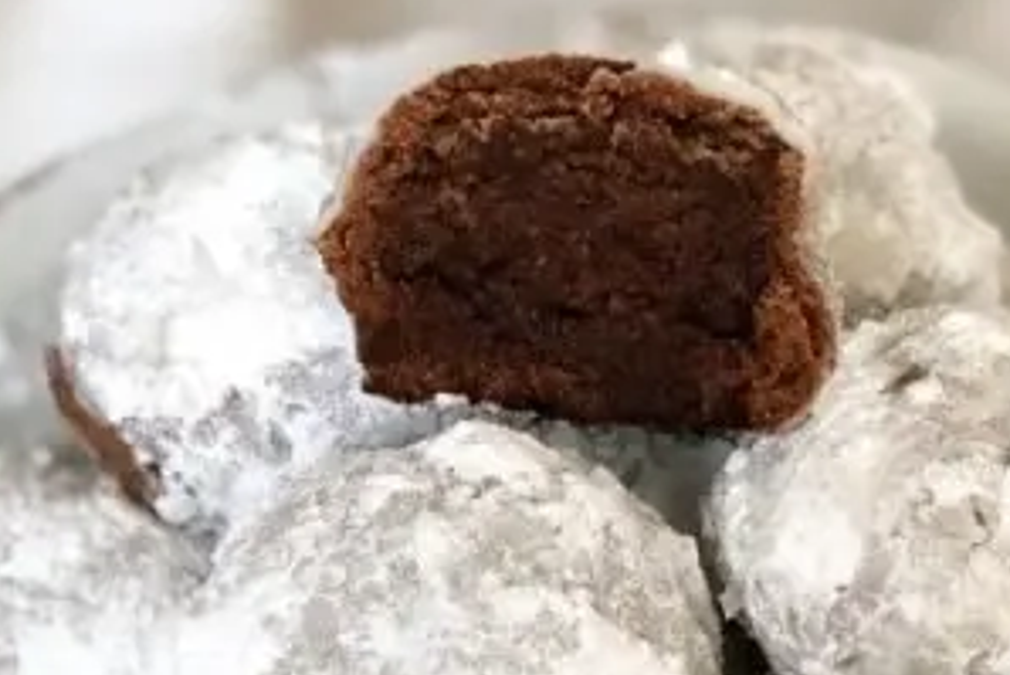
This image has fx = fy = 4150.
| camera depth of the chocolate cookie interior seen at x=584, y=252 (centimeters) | 32.4 |
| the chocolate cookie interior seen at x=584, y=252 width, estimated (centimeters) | 3.9 |
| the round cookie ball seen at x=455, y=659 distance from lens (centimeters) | 30.9 |
